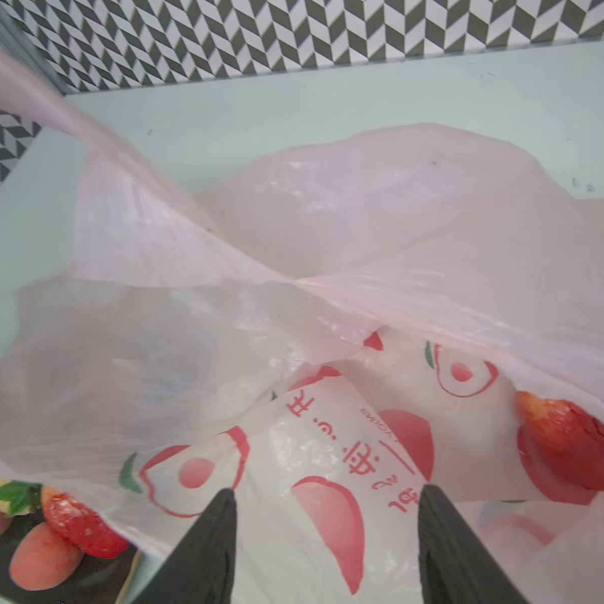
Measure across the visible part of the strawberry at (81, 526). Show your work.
Actual size: about 6.4 cm
Edge pixels: (45, 500), (120, 553)
Size in the image = sqrt((120 - 45)^2 + (553 - 500)^2) = 92 px
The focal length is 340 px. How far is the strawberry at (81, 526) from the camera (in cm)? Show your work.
Depth = focal length * actual size / size in the image = 340 * 6.4 / 92 = 23.7 cm
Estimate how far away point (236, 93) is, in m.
0.486
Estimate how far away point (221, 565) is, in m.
0.080
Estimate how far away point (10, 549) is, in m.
0.274
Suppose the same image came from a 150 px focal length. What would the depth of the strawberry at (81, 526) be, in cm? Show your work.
Depth = focal length * actual size / size in the image = 150 * 6.4 / 92 = 10.4 cm
